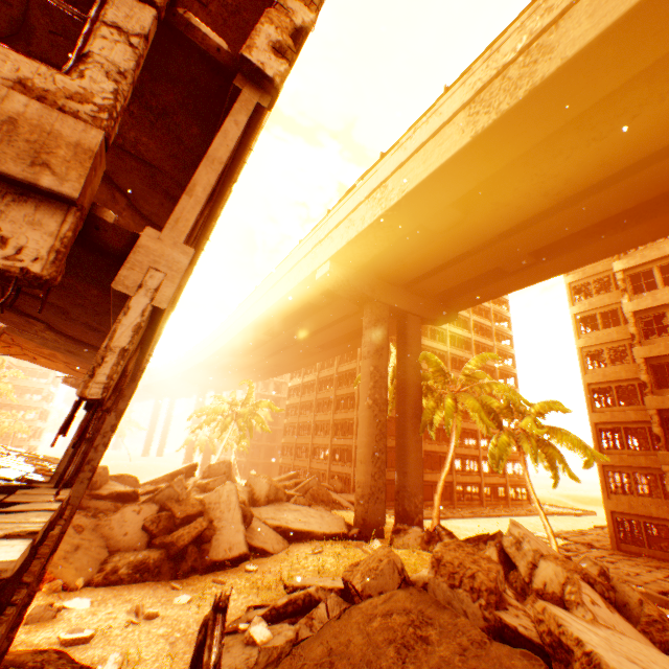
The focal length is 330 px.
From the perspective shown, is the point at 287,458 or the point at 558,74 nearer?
the point at 558,74

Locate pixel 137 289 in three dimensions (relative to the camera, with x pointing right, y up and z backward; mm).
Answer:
(-1729, 399, -2936)

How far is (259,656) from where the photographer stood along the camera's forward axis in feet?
14.4

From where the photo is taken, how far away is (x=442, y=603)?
4355 millimetres

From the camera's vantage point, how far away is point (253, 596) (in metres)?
9.60

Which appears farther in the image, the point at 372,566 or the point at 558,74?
the point at 558,74

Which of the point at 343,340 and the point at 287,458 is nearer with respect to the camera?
the point at 343,340

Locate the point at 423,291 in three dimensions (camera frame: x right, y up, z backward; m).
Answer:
(6.13, 2.97, -22.94)

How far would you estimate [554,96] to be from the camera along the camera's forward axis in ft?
34.2

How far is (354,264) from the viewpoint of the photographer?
2042 cm

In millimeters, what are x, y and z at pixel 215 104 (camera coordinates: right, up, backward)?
(-1625, 3157, -4582)

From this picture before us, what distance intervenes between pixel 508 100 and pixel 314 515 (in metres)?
19.6

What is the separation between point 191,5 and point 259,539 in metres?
16.4

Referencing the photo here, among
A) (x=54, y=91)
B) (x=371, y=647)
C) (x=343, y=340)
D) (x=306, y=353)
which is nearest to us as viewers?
(x=54, y=91)

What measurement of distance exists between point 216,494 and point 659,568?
81.3ft

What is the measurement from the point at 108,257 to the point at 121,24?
217 cm

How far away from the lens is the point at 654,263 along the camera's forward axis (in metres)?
20.7

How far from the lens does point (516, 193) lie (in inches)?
559

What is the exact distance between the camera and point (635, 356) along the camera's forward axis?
20281 mm

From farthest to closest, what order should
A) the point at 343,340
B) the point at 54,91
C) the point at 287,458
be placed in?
the point at 287,458
the point at 343,340
the point at 54,91

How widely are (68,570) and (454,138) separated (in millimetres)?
18662

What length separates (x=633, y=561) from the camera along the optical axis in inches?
786

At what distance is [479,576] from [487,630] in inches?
28.4
